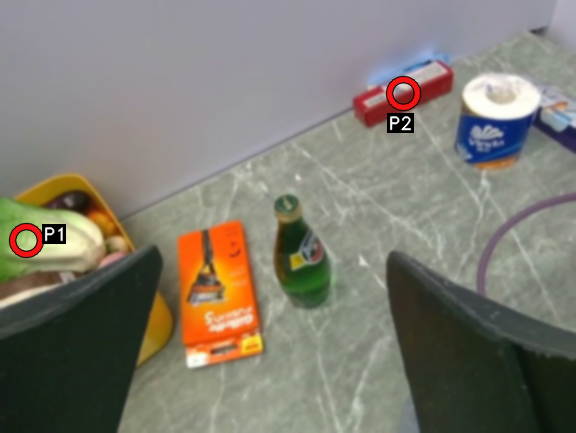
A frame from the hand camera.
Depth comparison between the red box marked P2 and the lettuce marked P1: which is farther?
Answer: The red box.
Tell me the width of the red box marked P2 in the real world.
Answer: 62mm.
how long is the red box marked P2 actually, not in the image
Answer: 192mm.
